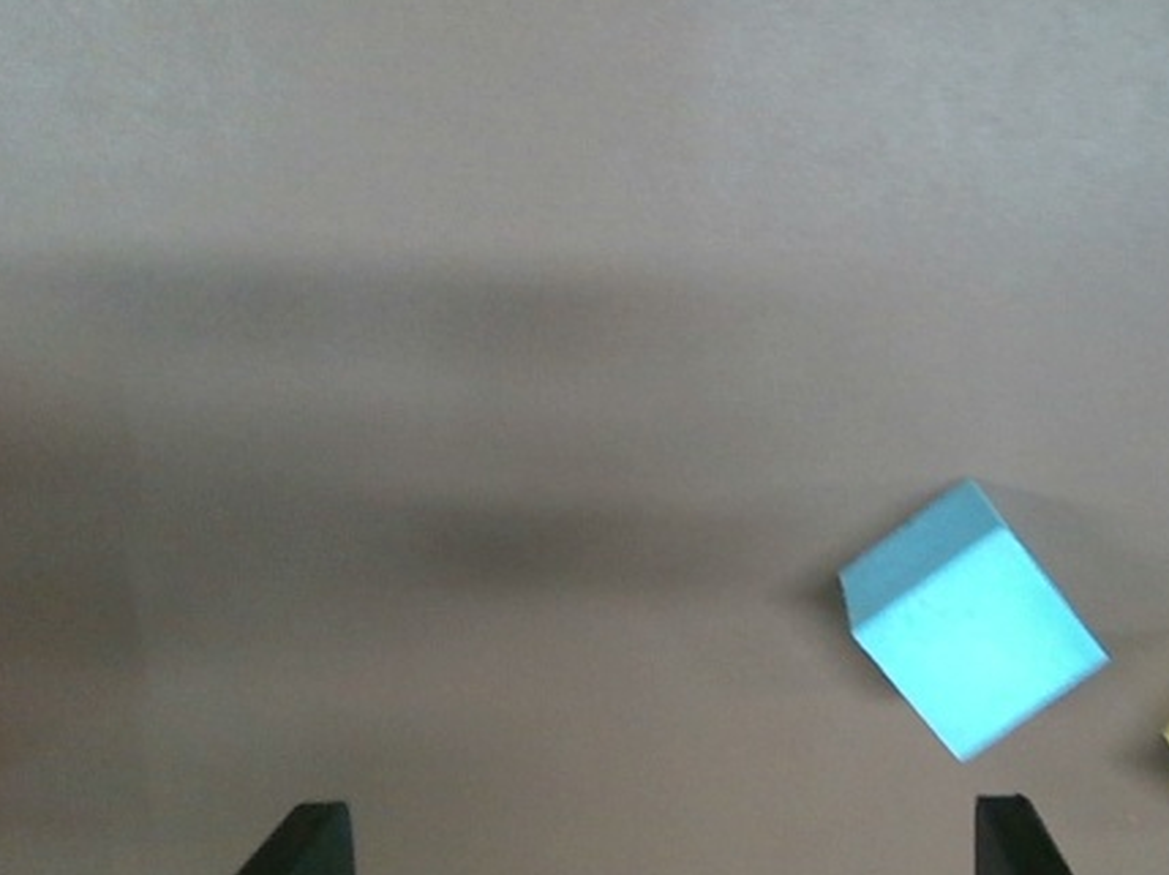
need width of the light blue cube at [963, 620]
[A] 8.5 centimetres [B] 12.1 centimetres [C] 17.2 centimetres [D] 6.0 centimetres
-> [D]
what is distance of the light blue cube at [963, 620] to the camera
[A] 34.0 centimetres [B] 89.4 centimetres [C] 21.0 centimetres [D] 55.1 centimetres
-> [A]
